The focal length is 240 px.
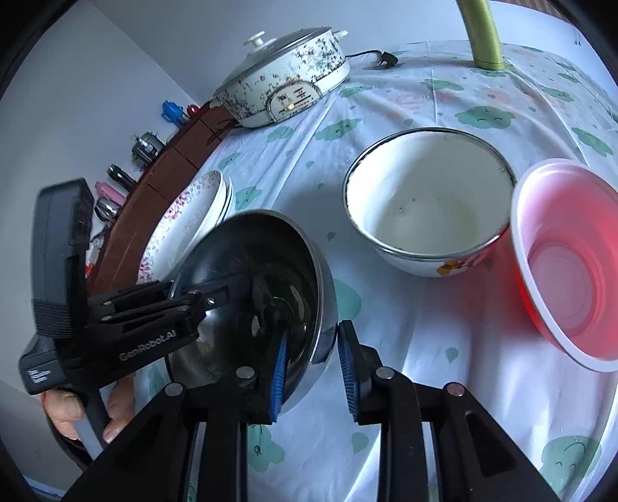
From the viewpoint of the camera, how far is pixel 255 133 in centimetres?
40.6

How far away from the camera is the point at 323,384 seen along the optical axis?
138 mm

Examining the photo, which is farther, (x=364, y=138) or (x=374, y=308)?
(x=364, y=138)

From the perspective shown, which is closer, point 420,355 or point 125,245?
point 420,355

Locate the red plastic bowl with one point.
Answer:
(568, 263)

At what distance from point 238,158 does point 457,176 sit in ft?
1.192

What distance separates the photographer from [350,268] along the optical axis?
0.169 metres

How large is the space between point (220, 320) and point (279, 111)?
0.360 meters

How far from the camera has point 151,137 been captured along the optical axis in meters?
1.453

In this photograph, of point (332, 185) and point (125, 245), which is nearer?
point (332, 185)

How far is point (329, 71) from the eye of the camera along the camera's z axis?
0.313 m

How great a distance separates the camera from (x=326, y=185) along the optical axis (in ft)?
0.743

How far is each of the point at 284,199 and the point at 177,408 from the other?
0.736 ft

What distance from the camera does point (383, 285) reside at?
151 millimetres

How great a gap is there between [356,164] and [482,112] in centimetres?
19.4

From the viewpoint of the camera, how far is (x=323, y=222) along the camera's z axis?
0.205 m

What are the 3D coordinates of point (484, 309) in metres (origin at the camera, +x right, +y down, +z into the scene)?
(0.102, 0.025, 0.111)

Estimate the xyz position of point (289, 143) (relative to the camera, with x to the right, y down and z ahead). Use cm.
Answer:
(-3.1, -17.9, 31.2)
